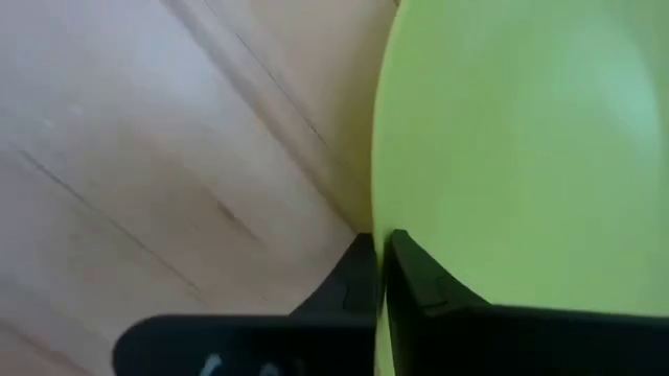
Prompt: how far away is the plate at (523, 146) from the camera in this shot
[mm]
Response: Estimated at 146 mm.

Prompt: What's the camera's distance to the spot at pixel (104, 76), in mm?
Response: Approximately 91 mm.

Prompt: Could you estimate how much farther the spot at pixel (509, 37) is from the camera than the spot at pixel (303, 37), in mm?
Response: Around 22 mm deeper.

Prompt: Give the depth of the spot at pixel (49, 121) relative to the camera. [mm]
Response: Looks like 88 mm.

